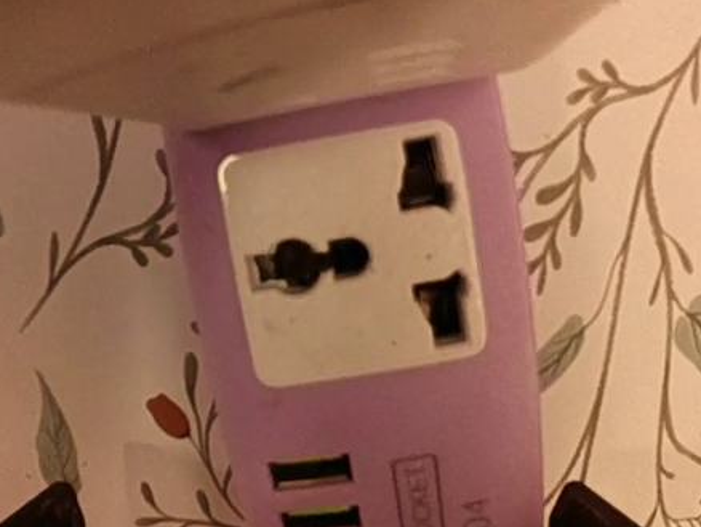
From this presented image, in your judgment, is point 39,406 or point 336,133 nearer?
point 336,133

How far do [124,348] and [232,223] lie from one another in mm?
54

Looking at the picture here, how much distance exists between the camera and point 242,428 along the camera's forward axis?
0.255 feet

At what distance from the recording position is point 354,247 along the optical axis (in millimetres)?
74

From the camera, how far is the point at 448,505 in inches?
3.11

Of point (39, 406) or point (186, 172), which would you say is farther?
point (39, 406)

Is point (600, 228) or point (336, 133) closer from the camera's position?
point (336, 133)

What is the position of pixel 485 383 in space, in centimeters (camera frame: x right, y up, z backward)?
(2.0, -1.7, -7.7)

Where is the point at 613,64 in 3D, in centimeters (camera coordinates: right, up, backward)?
(5.6, 4.1, -10.0)

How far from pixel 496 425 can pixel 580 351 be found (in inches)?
1.60

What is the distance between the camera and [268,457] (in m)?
0.078

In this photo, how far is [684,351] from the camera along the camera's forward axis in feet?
0.353

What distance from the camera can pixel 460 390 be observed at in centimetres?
7.7

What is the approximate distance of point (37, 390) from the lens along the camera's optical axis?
0.111m

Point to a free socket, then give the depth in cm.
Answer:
[354,252], 7.5 cm

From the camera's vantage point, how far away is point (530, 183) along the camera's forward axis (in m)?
0.104

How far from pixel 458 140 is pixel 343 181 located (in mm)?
17

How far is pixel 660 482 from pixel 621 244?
0.199 ft
